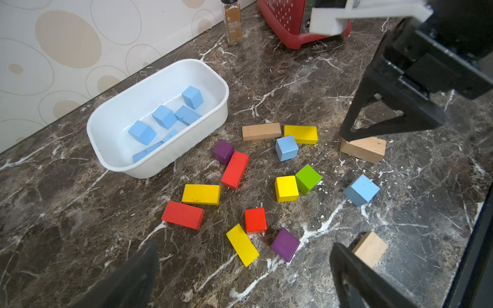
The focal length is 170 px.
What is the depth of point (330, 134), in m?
0.34
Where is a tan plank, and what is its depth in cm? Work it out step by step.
Position in the image: (267, 131)
Opposite edges: (242, 133), (280, 129)
Span in pixels = sqrt((280 - 242)^2 + (133 - 129)^2) = 38 px
True span ≈ 7.4 cm
Distance = focal length * true span / span in pixels = 170 * 7.4 / 38 = 33.1 cm
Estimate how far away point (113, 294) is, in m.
0.06
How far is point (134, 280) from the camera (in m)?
0.07
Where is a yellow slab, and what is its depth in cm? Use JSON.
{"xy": [245, 249], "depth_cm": 24.6}
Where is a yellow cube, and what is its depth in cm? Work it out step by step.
Position in the image: (286, 187)
Opposite edges: (275, 190), (297, 187)
Span in pixels = sqrt((297 - 275)^2 + (190 - 187)^2) = 22 px
True span ≈ 3.3 cm
Distance = focal length * true span / span in pixels = 170 * 3.3 / 22 = 25.5 cm
